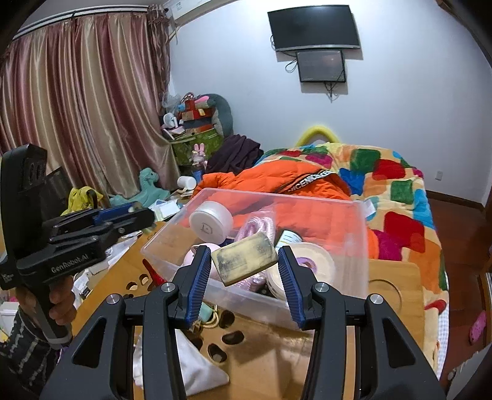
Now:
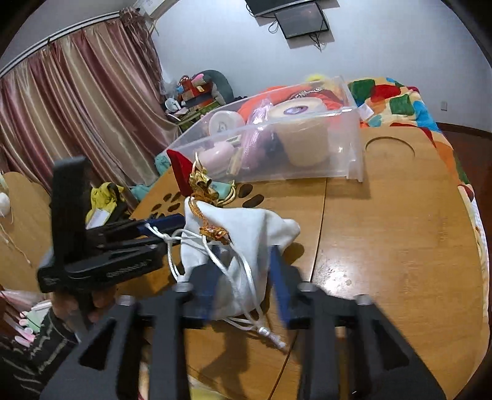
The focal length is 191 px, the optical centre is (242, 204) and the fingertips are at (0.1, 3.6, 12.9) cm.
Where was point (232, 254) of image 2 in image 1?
out of view
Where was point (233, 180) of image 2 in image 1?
[216, 304]
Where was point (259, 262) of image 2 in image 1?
out of view
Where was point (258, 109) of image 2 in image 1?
[257, 220]
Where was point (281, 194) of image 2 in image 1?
[260, 339]
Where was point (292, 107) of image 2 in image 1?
[299, 258]
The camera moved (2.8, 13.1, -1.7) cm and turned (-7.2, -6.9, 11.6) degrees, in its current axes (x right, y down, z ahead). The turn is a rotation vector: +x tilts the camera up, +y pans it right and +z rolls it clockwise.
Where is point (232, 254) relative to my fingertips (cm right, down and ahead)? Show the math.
Same point in image 1: out of view, so can't triangulate
Depth ≈ 11.8 cm
Right of the camera = (x − centre x) × depth / focal length = (232 − 242) × 11.8 / 191 = -0.6 cm
Down from the camera = (y − centre y) × depth / focal length = (254 − 204) × 11.8 / 191 = 3.1 cm
From the fingertips = (right, down, depth) − fingertips = (-0.6, 3.1, 11.8) − (0.1, 3.6, 12.9) = (-0.7, -0.5, -1.1) cm
Between the fingers? yes
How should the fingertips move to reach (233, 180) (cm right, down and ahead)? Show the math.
Same point in image 1: (216, 304)
Lens distortion: too large to triangulate
Depth ≈ 24.8 cm
Right of the camera = (x − centre x) × depth / focal length = (233 − 242) × 24.8 / 191 = -1.2 cm
Down from the camera = (y − centre y) × depth / focal length = (180 − 204) × 24.8 / 191 = -3.1 cm
From the fingertips = (right, down, depth) − fingertips = (-1.2, -3.1, 24.8) − (0.1, 3.6, 12.9) = (-1.3, -6.7, 11.9) cm
Between the fingers? no
